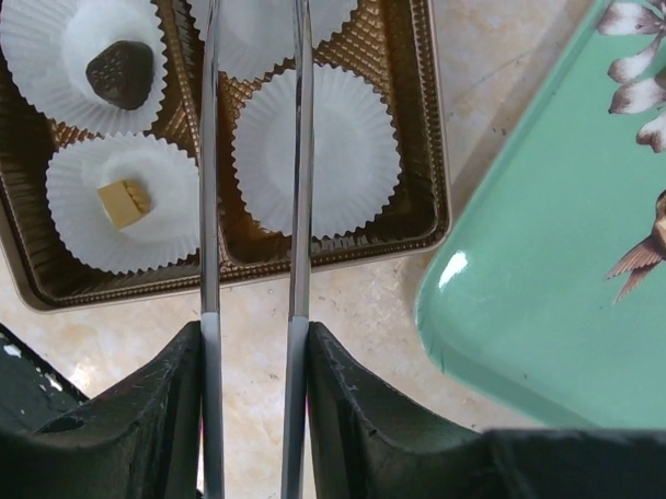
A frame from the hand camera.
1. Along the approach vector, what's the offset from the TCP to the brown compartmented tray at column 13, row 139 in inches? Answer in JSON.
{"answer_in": 4.4}
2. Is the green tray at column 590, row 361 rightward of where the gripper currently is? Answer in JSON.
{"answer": true}
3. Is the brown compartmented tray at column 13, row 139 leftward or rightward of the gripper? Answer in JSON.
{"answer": "left"}
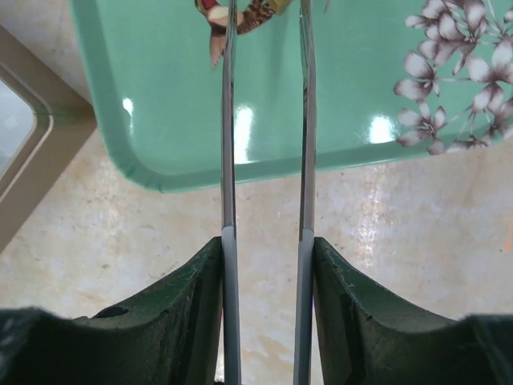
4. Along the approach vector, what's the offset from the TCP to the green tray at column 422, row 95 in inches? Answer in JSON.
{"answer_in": 5.2}
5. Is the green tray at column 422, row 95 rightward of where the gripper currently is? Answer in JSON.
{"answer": true}
